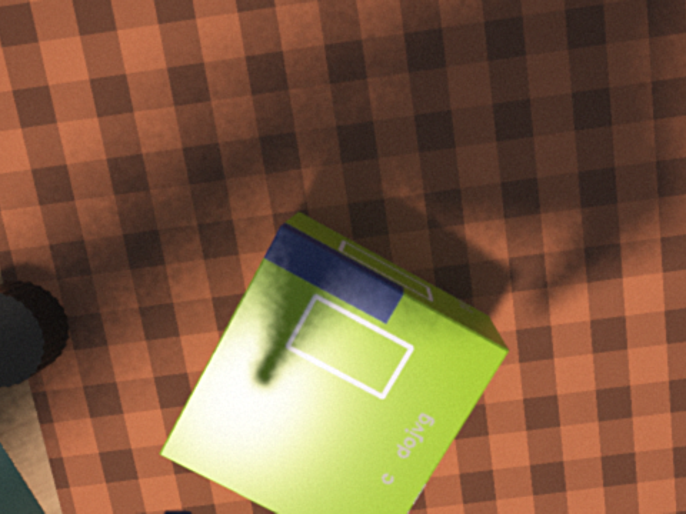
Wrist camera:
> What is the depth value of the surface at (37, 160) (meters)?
It's 0.27 m away.
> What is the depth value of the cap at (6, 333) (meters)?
It's 0.26 m away.
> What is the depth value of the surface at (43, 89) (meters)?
It's 0.26 m away.
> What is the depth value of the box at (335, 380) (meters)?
It's 0.23 m away.
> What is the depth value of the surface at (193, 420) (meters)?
It's 0.24 m away.
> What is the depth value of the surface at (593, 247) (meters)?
It's 0.26 m away.
